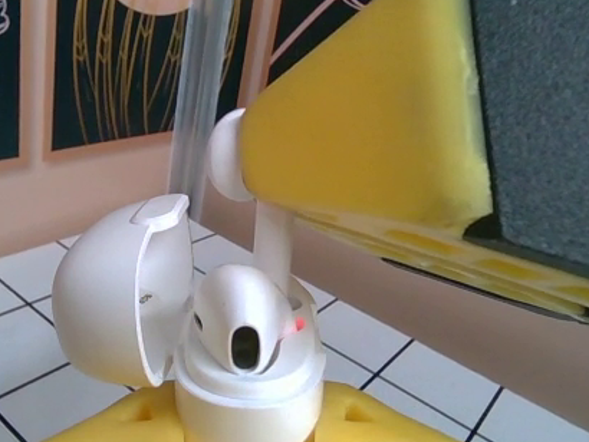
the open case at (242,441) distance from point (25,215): 65.9 cm.
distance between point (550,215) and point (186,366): 4.7 cm.
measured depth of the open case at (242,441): 7.0 cm.
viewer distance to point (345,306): 68.9 cm.
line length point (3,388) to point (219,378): 46.1 cm.
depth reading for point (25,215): 64.8 cm.
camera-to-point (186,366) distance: 7.3 cm.
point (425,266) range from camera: 10.8 cm.
